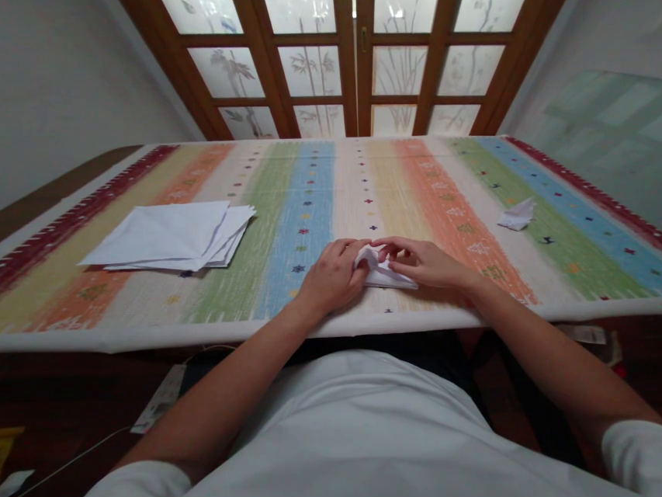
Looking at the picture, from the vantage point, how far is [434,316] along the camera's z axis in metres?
0.349

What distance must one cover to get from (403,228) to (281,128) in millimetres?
2174

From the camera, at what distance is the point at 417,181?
626 mm

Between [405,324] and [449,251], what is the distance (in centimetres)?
20.3

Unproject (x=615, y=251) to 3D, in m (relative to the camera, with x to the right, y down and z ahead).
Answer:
(0.554, 0.009, 0.399)

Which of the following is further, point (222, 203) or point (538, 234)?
point (222, 203)

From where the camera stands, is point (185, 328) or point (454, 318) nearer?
point (454, 318)

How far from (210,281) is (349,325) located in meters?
0.263

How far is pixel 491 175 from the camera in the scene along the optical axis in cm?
62.2

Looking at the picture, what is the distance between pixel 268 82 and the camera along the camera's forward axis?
70.47 inches

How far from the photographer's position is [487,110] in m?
1.779

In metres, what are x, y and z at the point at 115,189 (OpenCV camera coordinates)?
(-0.572, -0.214, 0.728)

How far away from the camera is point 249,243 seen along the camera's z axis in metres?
0.507

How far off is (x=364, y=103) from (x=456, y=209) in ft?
6.508

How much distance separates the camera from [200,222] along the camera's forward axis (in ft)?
1.791

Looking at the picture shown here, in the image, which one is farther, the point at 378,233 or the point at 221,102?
the point at 221,102

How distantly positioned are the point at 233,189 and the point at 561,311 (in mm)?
770

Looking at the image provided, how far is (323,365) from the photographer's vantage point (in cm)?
40.0

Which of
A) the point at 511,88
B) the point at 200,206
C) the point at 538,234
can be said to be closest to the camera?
the point at 538,234

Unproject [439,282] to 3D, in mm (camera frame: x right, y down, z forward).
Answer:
(153, 64, 323)

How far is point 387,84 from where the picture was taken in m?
1.748

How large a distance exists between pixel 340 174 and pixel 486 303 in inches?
22.28

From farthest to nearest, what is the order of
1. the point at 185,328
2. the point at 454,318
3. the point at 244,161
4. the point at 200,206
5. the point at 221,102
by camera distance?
the point at 221,102 > the point at 244,161 > the point at 200,206 > the point at 185,328 > the point at 454,318
